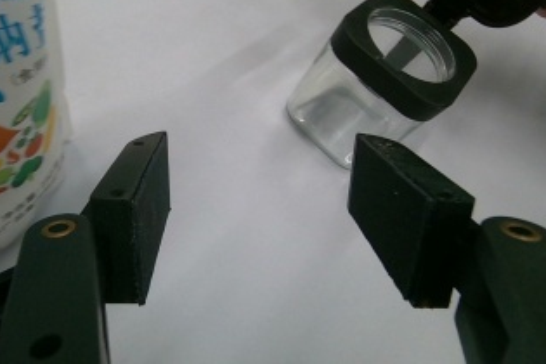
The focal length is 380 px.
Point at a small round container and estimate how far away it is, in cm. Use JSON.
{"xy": [387, 75], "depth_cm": 19.3}
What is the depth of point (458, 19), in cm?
23.0
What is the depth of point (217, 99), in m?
0.258
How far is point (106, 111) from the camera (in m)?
0.230
